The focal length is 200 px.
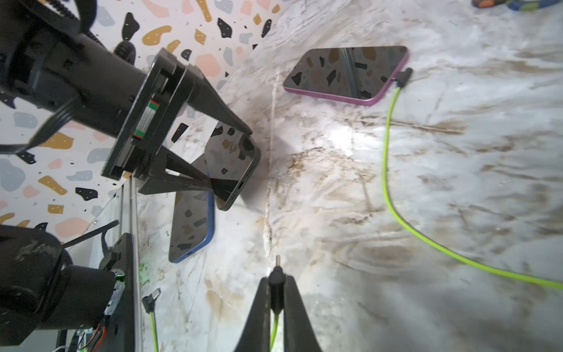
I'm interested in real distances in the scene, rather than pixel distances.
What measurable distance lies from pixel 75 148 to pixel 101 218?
152 mm

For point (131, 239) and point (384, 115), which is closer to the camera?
point (384, 115)

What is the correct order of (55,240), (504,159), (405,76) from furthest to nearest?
(55,240)
(405,76)
(504,159)

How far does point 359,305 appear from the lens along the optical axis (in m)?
0.127

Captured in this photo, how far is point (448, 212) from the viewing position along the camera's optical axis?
0.125 metres

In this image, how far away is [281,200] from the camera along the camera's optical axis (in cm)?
20.1

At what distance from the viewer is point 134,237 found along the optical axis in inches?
13.24

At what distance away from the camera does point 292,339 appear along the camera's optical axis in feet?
0.198

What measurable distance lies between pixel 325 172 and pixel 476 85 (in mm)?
129

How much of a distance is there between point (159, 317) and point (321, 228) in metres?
0.203

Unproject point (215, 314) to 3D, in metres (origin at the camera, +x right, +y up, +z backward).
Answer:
(-0.056, -0.119, -0.180)

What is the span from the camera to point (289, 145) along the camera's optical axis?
0.233 meters

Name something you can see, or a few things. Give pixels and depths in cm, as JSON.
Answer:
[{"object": "pink-edged phone", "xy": [347, 73], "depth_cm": 22.5}, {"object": "black plug", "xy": [404, 75], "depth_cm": 18.6}, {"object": "blue-edged phone", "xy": [191, 225], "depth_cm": 25.1}]

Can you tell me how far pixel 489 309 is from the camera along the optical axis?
0.322 ft

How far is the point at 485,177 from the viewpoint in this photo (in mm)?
123

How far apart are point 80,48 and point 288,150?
0.592 feet

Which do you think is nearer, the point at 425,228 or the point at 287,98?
the point at 425,228

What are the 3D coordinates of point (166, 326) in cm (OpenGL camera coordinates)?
(-11.5, -14.7, -20.5)
